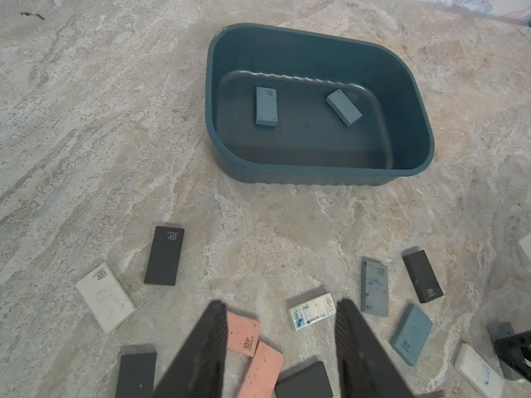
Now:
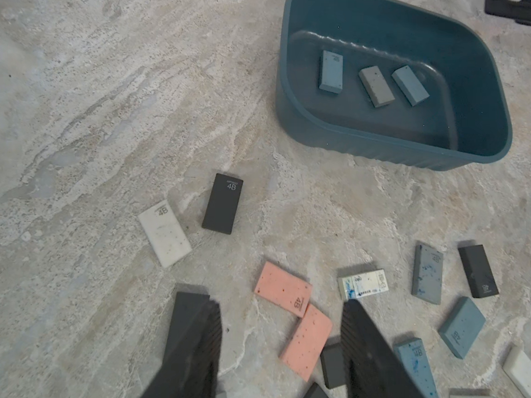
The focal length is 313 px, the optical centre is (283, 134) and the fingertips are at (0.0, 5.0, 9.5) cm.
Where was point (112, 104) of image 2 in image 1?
[43, 173]
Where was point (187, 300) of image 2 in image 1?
[133, 362]
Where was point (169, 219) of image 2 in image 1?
[108, 282]
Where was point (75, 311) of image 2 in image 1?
[14, 397]
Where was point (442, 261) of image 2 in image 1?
[387, 273]
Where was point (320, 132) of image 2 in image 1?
[253, 172]
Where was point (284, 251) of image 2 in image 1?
[231, 292]
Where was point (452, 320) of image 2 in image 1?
[401, 330]
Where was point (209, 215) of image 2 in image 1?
[150, 271]
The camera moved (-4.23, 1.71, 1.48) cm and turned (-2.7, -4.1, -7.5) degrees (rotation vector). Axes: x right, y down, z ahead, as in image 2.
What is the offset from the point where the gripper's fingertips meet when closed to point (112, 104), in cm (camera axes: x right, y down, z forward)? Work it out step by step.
In image 1: (43, 173)
Lens distortion: small
Corrected for the turn = (43, 173) rotated by (2.7, 4.1, 7.5) degrees = (75, 128)
Shift in x = 75 - 112 = -37 px
Pixels from centre = 75 - 283 = -208 px
Depth = (focal length * move right - pixels from centre * move ahead) / shift = (313 * (-4.23) - (-208) * 1.48) / (-37) = (-1323.99 - (-307.84)) / (-37) = -1016.15 / (-37) = 27.5 cm
Right of the camera = (x - centre x) * depth / focal length = (112 - 283) * 27.5 / 313 = -15.0 cm
Down from the camera = (y - centre y) * depth / focal length = (104 - 134) * 27.5 / 313 = -2.6 cm
From the fingertips = (right, down, depth) - fingertips = (-15.0, -2.6, 27.5) - (0.0, 5.0, 9.5) = (-15.0, -7.6, 18.0) cm
Between the fingers? no
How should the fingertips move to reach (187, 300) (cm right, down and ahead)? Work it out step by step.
In image 1: (133, 362)
Lens distortion: small
Corrected for the turn = (133, 362) rotated by (2.7, 4.1, 7.5) degrees = (138, 315)
Shift in x = 138 - 187 = -49 px
Pixels from centre = 138 - 283 = -145 px
Depth = (focal length * move right - pixels from centre * move ahead) / shift = (313 * (-4.23) - (-145) * 1.48) / (-49) = (-1323.99 - (-214.6)) / (-49) = -1109.39 / (-49) = 22.6 cm
Right of the camera: about -7.0 cm
Down from the camera: about 11.3 cm
From the fingertips = (right, down, depth) - fingertips = (-7.0, 11.3, 22.6) - (0.0, 5.0, 9.5) = (-7.0, 6.3, 13.1) cm
Between the fingers? no
